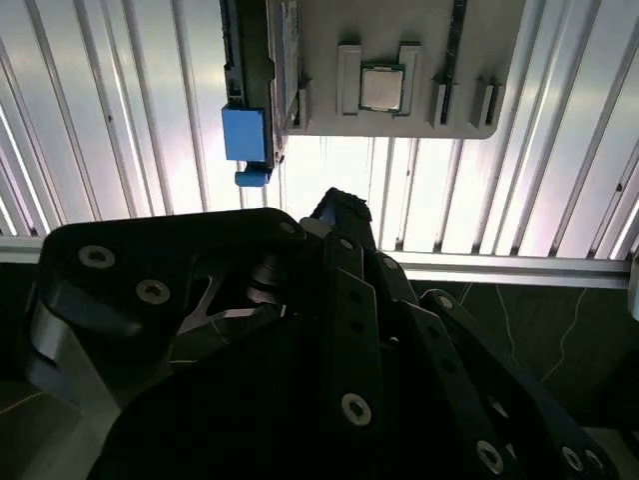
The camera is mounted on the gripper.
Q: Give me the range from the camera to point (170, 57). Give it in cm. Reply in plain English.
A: 33.1 cm, roughly.
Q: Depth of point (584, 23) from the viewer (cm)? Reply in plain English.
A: 30.2 cm or so.
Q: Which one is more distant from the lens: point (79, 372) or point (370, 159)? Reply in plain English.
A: That would be point (370, 159).
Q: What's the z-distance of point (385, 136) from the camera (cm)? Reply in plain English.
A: 34.8 cm, roughly.
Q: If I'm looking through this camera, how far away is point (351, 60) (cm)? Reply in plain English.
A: 30.9 cm.
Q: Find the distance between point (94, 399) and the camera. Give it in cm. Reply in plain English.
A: The camera is 6.8 cm from point (94, 399).
